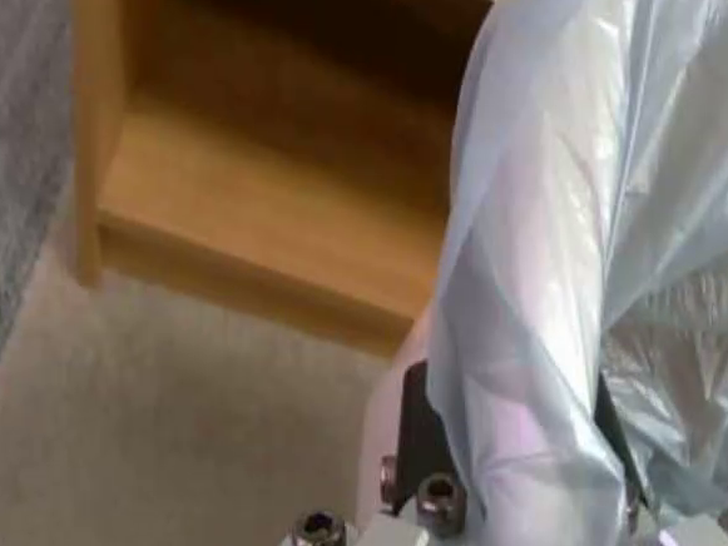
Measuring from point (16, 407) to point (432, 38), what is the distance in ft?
1.477

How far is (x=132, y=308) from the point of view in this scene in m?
0.475

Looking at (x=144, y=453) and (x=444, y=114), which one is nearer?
(x=144, y=453)

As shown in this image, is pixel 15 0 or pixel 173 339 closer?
pixel 173 339

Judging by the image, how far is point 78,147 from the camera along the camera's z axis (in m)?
0.394

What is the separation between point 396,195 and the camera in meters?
0.529

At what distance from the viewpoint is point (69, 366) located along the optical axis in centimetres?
44.2

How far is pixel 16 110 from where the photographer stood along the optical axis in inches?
20.45

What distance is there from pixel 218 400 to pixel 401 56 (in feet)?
1.022

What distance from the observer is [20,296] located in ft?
1.486

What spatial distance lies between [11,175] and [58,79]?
0.086m

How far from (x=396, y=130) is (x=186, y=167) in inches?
7.52

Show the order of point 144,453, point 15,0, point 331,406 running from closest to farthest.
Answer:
point 144,453, point 331,406, point 15,0

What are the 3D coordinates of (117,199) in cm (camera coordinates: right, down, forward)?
(-16.3, -3.6, 43.4)

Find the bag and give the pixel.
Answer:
(711, 197)

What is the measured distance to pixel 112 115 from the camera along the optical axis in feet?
1.380

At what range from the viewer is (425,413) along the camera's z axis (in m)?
0.117

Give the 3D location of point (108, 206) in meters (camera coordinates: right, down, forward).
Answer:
(-0.167, -0.032, 0.429)
